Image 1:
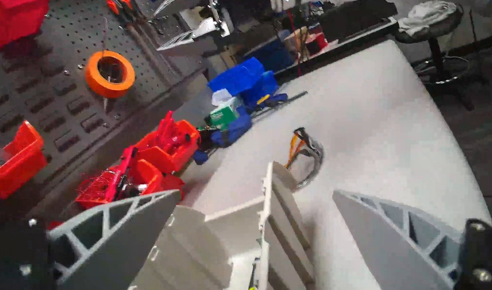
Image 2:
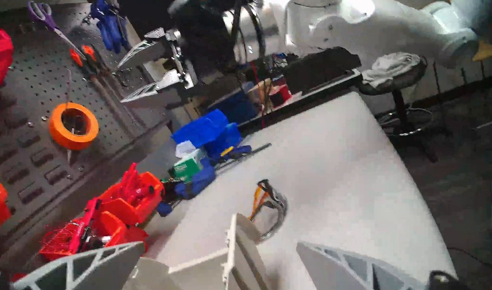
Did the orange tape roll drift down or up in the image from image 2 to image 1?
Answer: up
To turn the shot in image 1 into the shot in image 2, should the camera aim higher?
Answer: yes
